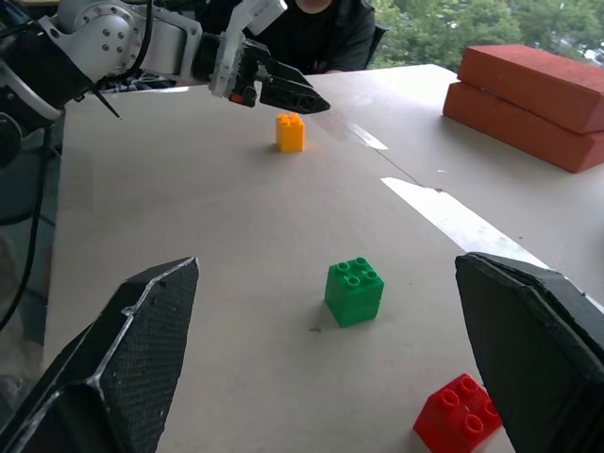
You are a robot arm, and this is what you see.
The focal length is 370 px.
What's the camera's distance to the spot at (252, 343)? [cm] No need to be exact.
26
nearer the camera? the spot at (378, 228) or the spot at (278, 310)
spot at (278, 310)
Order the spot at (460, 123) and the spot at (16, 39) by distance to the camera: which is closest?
spot at (16, 39)
